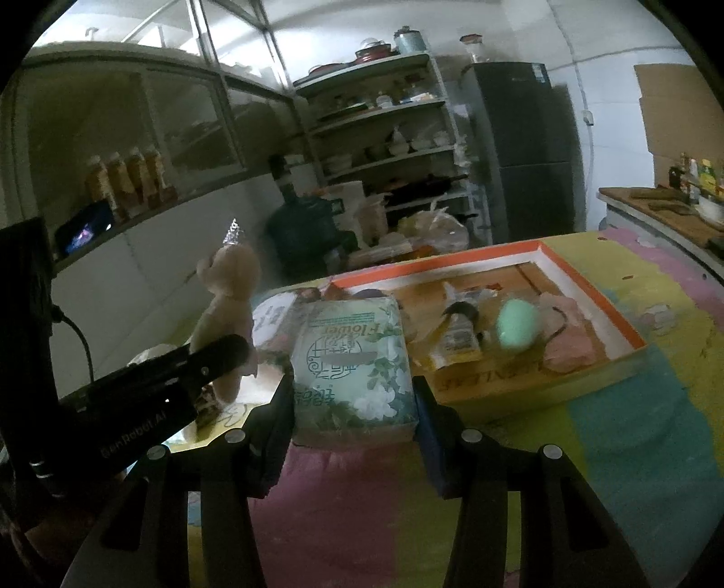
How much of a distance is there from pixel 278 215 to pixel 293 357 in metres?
0.998

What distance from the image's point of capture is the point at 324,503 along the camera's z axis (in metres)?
0.158

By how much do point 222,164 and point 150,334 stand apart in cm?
81.7

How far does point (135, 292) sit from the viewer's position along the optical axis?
1.504ft

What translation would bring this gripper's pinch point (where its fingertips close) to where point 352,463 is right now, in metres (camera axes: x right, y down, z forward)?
(-0.004, 0.076, 0.053)

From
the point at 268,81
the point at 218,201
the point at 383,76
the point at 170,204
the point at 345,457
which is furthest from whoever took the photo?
the point at 383,76

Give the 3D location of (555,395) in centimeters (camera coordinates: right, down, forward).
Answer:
(13.9, 6.0, 15.2)

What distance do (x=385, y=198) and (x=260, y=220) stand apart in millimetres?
745

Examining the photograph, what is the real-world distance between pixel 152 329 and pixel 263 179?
84.5 cm

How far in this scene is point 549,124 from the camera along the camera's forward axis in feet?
3.920

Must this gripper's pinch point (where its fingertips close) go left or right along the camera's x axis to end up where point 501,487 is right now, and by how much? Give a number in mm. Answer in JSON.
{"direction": "right", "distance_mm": 35}

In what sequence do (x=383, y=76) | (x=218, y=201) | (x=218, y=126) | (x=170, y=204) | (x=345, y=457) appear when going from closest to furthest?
1. (x=345, y=457)
2. (x=170, y=204)
3. (x=218, y=201)
4. (x=218, y=126)
5. (x=383, y=76)

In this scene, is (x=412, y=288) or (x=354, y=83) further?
(x=354, y=83)

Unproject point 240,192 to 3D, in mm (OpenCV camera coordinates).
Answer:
(-426, -426, 898)

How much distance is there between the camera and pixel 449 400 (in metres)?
0.200

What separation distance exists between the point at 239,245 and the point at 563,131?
2.151m

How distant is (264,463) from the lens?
0.068 meters

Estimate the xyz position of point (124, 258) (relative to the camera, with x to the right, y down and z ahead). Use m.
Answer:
(-0.491, -0.107, 0.434)

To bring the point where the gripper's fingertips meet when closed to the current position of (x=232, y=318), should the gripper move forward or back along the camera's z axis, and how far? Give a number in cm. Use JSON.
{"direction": "forward", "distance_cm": 2.7}

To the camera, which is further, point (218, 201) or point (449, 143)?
point (449, 143)

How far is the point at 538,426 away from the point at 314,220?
98.2cm

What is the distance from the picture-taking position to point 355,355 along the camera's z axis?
11.9 centimetres

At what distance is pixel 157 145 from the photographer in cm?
59.3

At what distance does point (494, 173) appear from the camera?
1.550 metres

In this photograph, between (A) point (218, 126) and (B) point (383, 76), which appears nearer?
(A) point (218, 126)

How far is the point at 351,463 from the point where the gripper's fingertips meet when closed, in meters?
0.093

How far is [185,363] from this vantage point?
0.118 meters
